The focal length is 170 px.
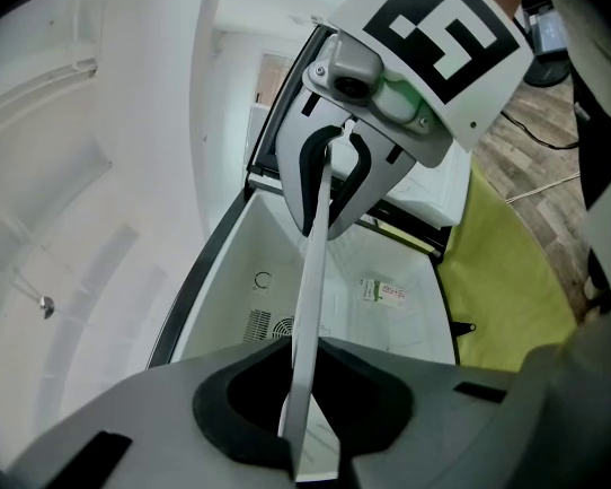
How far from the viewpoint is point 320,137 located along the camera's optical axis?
10.6 centimetres

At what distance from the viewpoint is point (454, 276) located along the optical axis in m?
0.321

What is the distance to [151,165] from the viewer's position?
1418 mm

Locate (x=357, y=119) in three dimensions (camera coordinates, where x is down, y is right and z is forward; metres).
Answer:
(-0.082, 0.035, 0.096)

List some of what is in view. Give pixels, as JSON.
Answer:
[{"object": "shelf", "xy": [313, 294]}]

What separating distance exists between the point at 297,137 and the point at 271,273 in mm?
363

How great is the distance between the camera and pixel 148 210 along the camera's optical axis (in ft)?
6.327

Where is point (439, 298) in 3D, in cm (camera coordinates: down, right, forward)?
(11.1, 28.4, 30.0)

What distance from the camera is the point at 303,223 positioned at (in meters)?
0.145

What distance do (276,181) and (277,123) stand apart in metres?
0.101

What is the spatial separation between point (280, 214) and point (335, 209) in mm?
201

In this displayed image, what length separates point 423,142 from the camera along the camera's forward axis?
0.091m

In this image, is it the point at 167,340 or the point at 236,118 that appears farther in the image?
the point at 236,118

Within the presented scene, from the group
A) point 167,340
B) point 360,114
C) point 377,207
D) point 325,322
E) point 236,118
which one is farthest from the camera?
point 236,118

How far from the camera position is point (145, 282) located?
7.540ft

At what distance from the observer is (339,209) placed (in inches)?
5.22

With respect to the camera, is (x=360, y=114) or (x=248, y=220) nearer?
(x=360, y=114)
